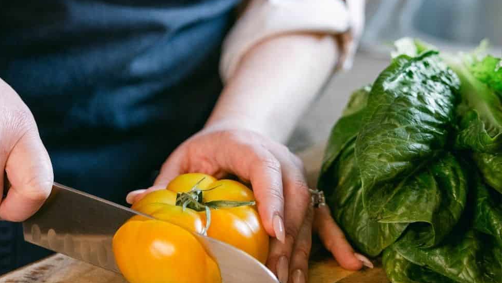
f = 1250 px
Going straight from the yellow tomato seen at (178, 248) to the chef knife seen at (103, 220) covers 0.057 metres.
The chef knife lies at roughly 0.756 metres from the camera.
